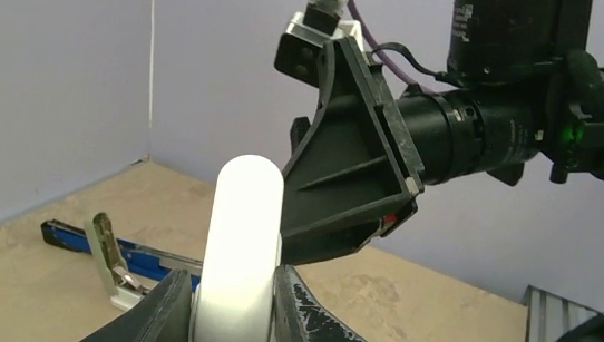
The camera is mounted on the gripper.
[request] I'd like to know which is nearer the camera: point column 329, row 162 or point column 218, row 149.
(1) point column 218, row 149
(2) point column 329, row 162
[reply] (2)
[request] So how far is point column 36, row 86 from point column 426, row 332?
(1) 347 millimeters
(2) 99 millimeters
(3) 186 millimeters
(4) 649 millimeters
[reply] (4)
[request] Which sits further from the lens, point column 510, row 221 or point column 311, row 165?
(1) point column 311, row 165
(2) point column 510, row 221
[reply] (2)
